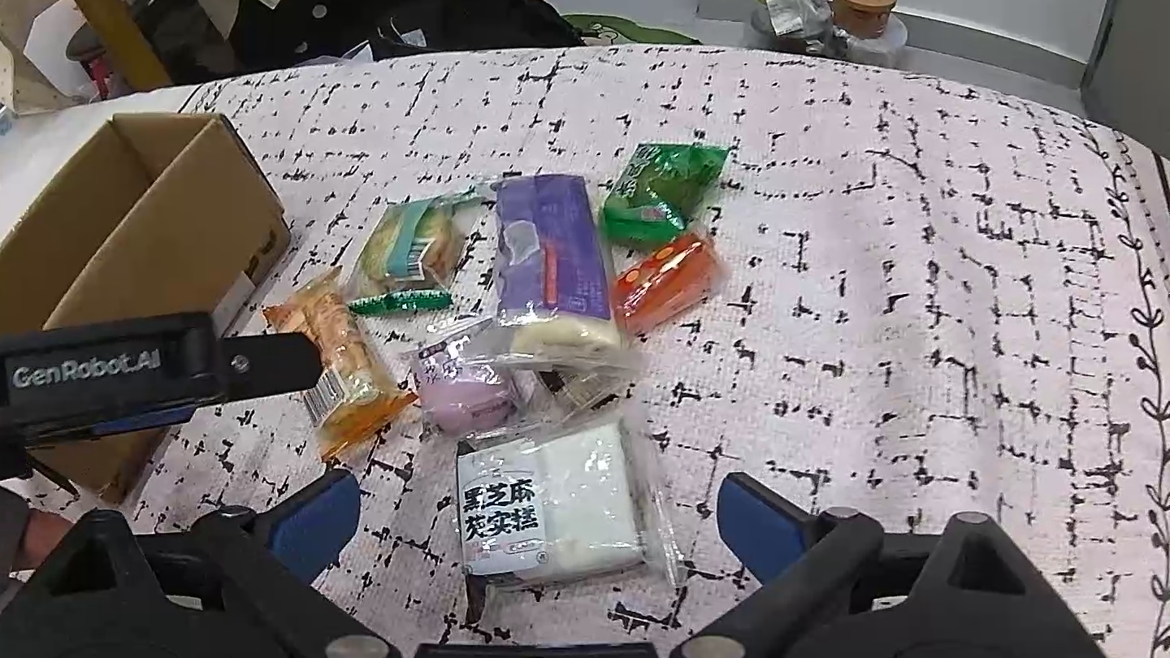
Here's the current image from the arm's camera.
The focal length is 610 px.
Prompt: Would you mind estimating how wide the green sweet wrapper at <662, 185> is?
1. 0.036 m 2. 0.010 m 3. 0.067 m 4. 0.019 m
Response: 1

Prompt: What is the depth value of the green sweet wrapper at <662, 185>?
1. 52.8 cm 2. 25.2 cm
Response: 2

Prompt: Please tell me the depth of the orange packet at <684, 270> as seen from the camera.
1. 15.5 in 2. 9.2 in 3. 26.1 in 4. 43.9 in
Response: 2

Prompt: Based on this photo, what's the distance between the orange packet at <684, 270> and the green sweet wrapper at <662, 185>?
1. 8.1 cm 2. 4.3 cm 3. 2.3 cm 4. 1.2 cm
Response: 2

